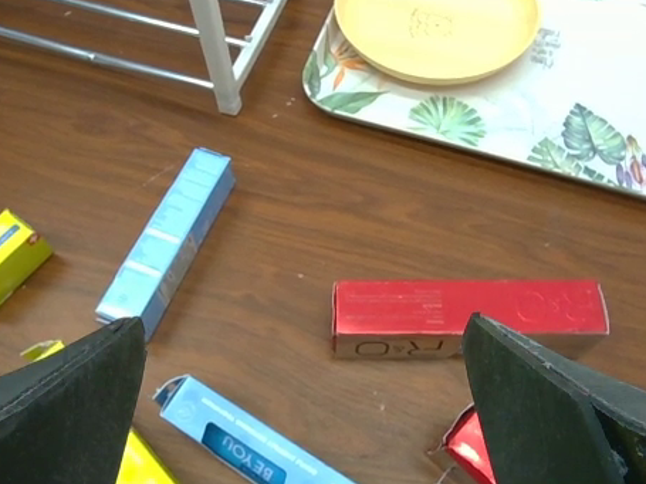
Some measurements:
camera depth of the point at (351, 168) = 50 centimetres.
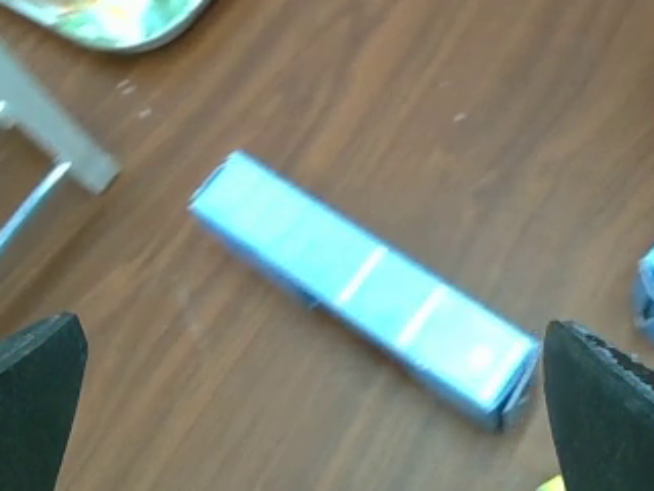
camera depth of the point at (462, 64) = 40 centimetres.
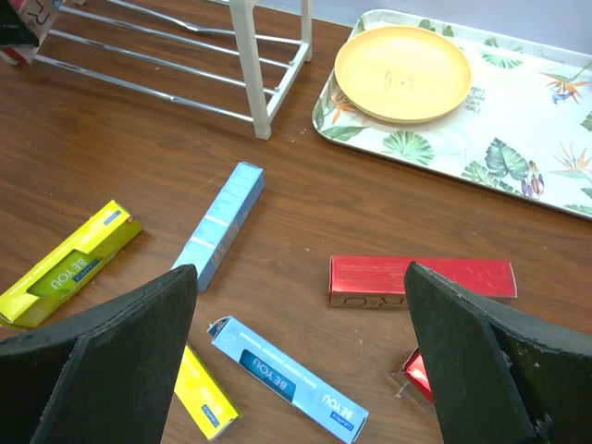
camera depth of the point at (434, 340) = 12 centimetres.
